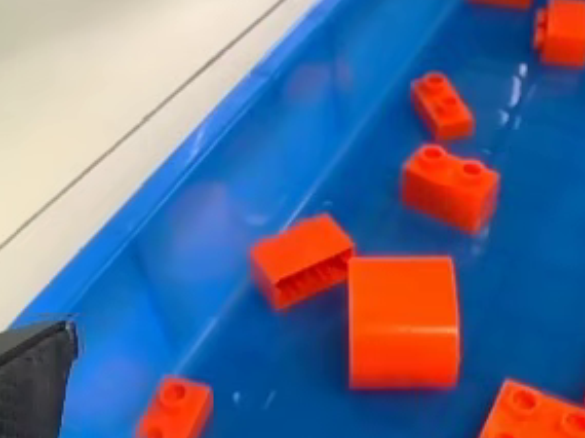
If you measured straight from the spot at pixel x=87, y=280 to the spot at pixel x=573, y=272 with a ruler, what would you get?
Approx. 156 mm

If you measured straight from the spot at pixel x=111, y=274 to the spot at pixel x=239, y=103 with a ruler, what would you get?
Approx. 69 mm

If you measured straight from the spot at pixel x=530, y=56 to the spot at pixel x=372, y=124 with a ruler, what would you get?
Approx. 83 mm

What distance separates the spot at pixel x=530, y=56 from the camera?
Approx. 351 mm

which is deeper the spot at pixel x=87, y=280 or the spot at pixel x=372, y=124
The spot at pixel x=372, y=124

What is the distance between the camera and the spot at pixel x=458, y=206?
Approx. 272 mm

